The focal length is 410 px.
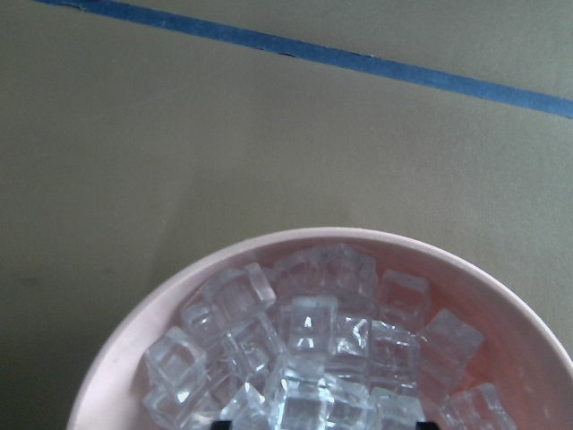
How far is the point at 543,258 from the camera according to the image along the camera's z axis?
247mm

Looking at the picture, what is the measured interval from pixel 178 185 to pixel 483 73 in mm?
194

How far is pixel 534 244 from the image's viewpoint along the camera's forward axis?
24.7 cm

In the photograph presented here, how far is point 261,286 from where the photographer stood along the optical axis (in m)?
0.193

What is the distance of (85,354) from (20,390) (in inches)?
1.85

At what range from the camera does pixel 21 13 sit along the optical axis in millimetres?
251

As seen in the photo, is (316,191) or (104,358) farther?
(316,191)

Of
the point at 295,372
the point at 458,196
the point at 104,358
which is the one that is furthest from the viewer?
the point at 458,196

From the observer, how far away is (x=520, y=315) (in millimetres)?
150

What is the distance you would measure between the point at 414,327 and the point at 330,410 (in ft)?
0.180

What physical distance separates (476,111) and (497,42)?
43 mm

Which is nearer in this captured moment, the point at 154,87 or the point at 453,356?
the point at 453,356

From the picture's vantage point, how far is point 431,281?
0.631 feet

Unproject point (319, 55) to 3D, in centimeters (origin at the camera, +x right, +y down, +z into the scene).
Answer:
(1.9, -9.4, 24.8)

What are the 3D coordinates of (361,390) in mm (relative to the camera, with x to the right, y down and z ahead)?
(34, 82, 191)

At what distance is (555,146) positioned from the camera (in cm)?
24.6

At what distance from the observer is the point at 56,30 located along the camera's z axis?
0.250 m

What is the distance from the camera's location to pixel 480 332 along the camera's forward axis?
0.633ft

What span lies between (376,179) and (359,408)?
0.127 metres

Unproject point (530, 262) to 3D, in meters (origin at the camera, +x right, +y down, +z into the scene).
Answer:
(0.145, 0.029, 0.247)

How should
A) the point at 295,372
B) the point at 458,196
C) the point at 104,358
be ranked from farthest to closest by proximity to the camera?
the point at 458,196, the point at 295,372, the point at 104,358

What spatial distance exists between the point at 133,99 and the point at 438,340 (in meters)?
0.216

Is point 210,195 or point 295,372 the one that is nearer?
point 295,372
